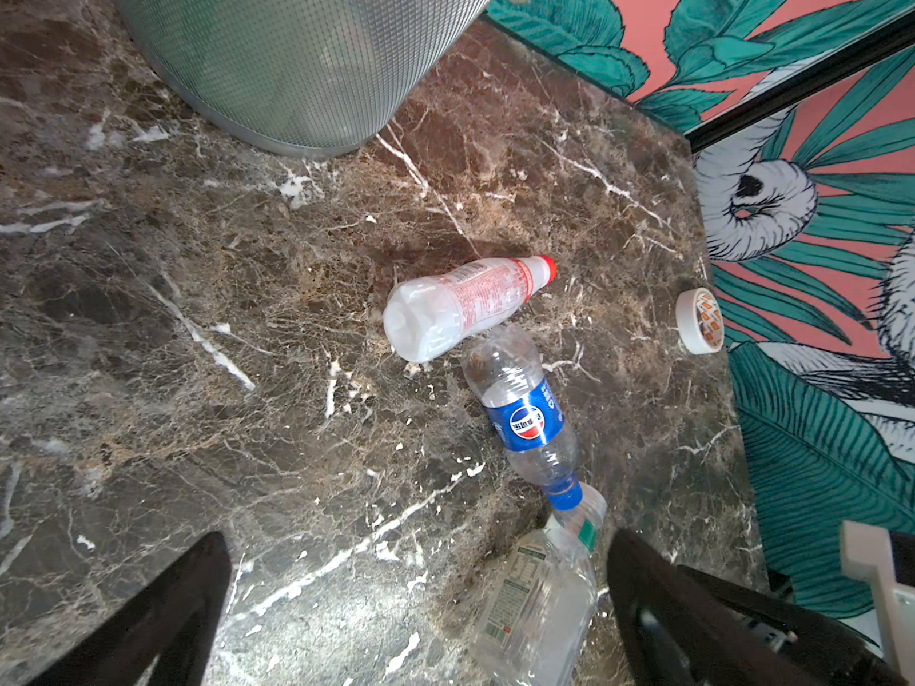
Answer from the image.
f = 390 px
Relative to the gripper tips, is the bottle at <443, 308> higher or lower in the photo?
In the photo, the bottle at <443, 308> appears higher than the gripper tips.
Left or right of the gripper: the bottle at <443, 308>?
From what I can see, right.
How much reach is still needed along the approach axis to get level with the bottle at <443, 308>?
Estimated 18.4 centimeters.
